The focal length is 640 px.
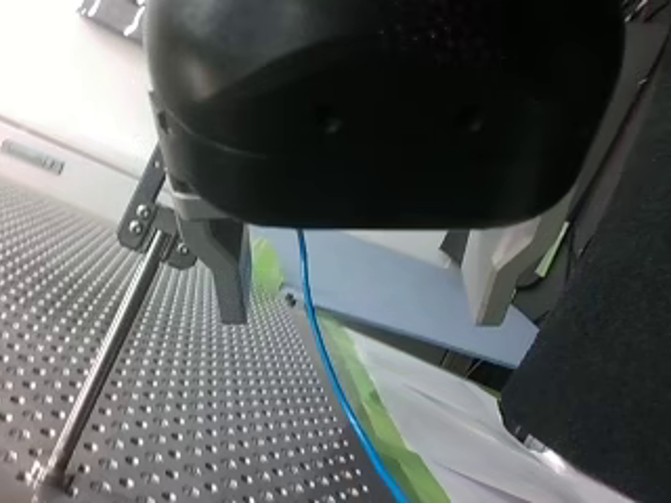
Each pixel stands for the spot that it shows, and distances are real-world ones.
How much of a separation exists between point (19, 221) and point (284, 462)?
0.418 m

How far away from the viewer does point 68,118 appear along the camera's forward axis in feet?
4.137

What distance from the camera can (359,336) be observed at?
2.854 ft

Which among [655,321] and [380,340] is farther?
[380,340]

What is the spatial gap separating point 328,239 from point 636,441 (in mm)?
724

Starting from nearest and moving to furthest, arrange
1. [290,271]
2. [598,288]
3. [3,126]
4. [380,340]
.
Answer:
[598,288], [380,340], [290,271], [3,126]

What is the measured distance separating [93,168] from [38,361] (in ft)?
3.278

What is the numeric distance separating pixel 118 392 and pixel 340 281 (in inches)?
29.36

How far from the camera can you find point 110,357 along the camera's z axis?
25.2 cm

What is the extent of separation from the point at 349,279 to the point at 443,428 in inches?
19.67

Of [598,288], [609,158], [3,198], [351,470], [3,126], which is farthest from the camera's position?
[609,158]

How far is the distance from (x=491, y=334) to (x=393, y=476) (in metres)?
0.746

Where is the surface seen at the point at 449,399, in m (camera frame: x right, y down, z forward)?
(0.143, 0.185, 0.796)

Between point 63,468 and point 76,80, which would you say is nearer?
point 63,468

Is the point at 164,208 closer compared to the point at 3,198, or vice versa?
the point at 164,208

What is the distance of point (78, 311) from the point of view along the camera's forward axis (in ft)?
1.501

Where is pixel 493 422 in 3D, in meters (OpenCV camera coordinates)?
(0.215, 0.233, 0.869)

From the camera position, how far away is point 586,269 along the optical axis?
919 millimetres

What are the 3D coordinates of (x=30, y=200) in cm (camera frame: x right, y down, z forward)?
(-36.4, -6.1, 75.4)

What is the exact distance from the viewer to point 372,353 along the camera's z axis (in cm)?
80.8

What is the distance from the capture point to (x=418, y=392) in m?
0.735

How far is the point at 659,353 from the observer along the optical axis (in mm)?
768

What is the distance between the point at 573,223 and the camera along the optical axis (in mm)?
1343
